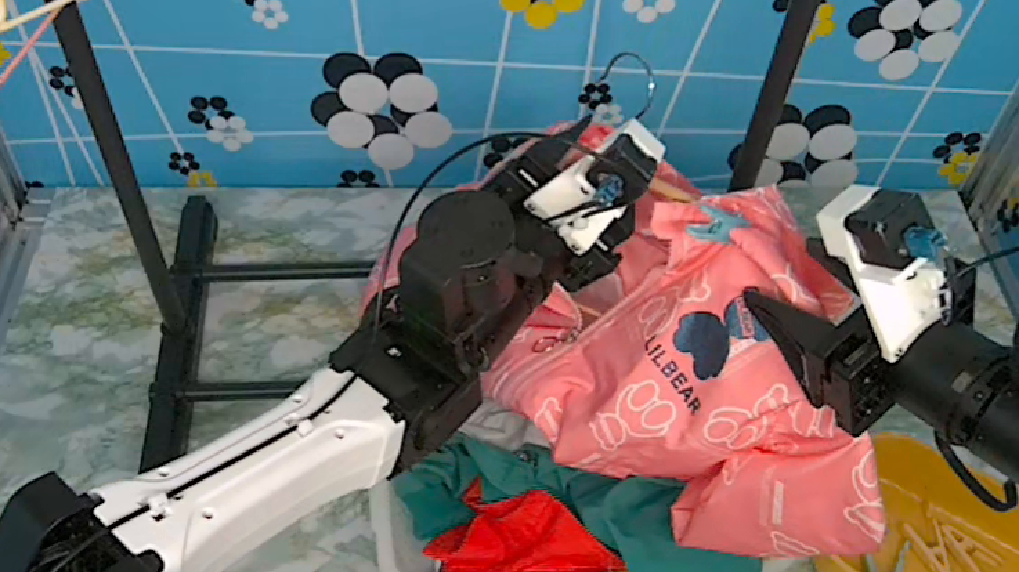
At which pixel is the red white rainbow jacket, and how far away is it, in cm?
(523, 536), 84.3 cm
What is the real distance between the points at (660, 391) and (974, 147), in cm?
75.9
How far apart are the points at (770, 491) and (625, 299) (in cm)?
17.2
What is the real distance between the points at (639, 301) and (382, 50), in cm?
51.2
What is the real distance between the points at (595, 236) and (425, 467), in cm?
29.7
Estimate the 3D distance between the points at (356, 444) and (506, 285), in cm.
12.8
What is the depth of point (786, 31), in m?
0.80
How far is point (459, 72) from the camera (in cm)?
114.5
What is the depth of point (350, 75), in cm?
114.8
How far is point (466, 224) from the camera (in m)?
0.59
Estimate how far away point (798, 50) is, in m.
0.81
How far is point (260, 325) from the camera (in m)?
1.12
